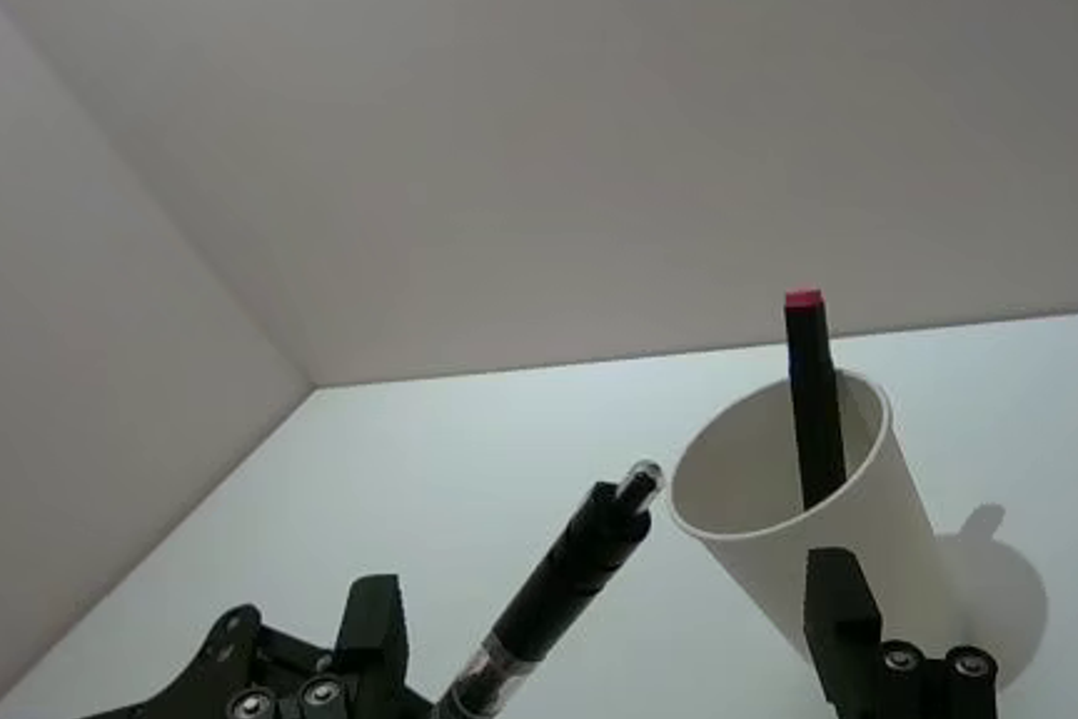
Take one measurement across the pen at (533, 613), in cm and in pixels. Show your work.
True size ≈ 1.1 cm
Endpoints: (513, 599), (562, 634)
Size in the image = √((562 − 513)² + (634 − 599)²) = 60 px
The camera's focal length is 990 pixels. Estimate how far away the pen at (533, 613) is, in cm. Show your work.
Distance = focal length × true size ÷ size in the image = 990 × 1.1 ÷ 60 = 18.1 cm
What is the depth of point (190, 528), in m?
0.909
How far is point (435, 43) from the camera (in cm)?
63.6
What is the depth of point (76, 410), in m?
0.870
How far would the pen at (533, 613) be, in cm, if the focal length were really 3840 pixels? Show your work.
Distance = focal length × true size ÷ size in the image = 3840 × 1.1 ÷ 60 = 70.4 cm
